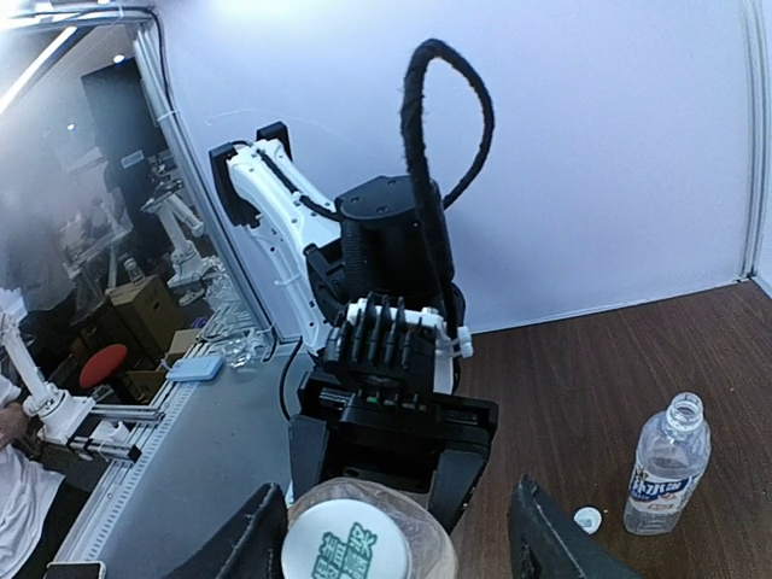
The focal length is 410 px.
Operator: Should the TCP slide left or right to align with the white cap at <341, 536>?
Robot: left
